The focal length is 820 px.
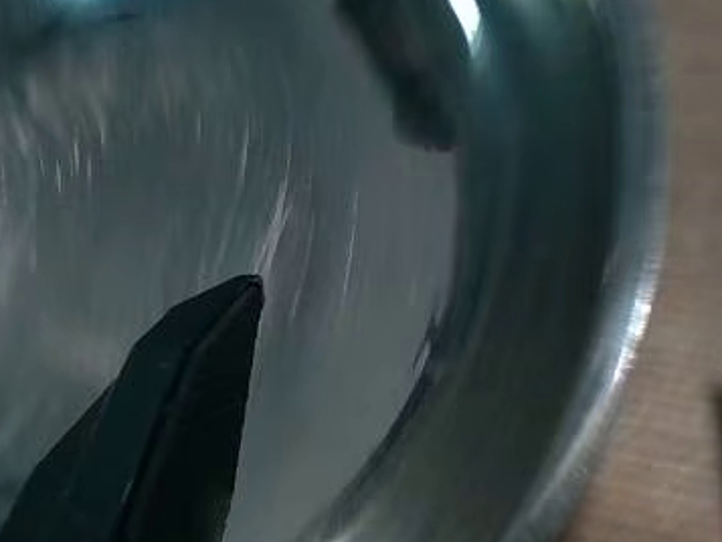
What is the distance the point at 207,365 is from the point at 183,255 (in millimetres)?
66

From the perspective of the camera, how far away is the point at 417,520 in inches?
4.46

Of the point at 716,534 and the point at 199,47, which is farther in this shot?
the point at 199,47

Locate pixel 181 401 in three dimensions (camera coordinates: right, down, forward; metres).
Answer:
(-0.017, 0.012, 0.081)

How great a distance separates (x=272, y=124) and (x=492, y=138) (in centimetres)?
4.1

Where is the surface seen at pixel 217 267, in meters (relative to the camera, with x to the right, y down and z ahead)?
(-0.025, -0.001, 0.148)

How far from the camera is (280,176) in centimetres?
14.8

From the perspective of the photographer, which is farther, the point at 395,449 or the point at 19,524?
the point at 395,449

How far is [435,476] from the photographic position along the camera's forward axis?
0.381ft

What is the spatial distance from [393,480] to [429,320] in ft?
0.083

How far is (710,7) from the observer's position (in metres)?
0.146

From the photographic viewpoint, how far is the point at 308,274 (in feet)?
0.463

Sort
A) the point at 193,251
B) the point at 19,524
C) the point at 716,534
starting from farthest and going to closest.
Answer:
1. the point at 193,251
2. the point at 716,534
3. the point at 19,524

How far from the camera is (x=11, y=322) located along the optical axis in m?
0.152

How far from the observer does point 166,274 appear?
0.492 feet

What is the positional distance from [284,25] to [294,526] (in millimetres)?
89

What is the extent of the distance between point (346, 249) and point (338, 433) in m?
0.030

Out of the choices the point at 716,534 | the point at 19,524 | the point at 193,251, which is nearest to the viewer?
the point at 19,524

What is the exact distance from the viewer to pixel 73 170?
15.8 cm

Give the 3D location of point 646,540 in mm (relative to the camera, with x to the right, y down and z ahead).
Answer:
(38, 36, 111)

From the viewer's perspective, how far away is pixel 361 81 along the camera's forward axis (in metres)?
0.146
